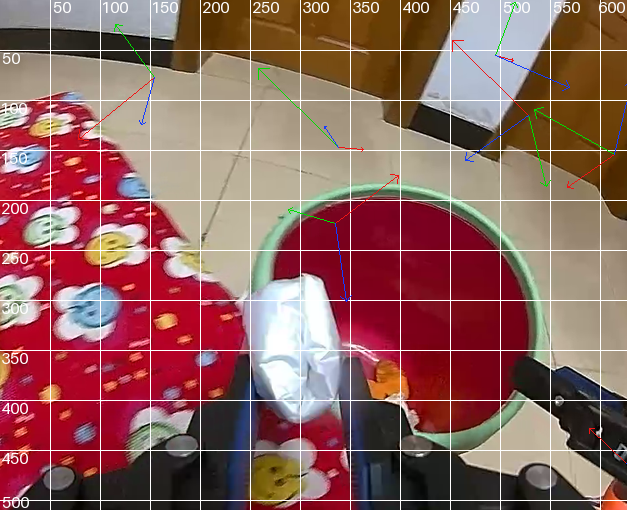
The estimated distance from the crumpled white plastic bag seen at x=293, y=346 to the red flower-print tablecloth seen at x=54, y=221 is 0.22m.
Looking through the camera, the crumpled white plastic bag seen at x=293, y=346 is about 0.10m away.
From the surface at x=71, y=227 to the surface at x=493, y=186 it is 1.56m.
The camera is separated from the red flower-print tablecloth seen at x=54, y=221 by 0.23m.
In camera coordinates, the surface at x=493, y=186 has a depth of 1.51m.
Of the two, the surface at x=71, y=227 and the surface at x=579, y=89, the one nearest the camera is the surface at x=71, y=227.
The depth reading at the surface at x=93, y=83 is 1.32m.
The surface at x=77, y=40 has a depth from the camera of 1.37m.
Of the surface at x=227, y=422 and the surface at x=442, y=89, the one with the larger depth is the surface at x=442, y=89.
